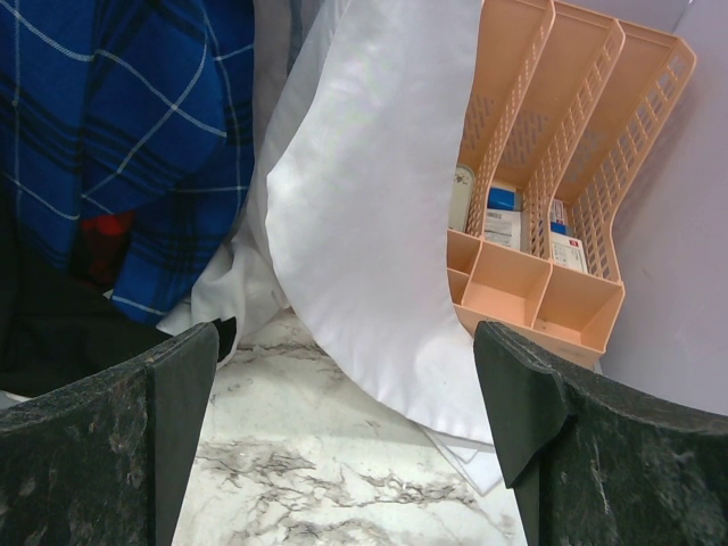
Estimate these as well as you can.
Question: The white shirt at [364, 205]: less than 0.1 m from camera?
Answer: no

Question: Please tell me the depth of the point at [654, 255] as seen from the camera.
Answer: around 0.530 m

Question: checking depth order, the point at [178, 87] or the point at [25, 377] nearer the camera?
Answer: the point at [178, 87]

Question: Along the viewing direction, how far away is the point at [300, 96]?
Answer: around 0.277 m

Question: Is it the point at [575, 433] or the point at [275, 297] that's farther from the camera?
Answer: the point at [275, 297]

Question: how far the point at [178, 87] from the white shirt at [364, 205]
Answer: around 0.150 m

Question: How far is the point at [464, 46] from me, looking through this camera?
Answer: around 0.261 m

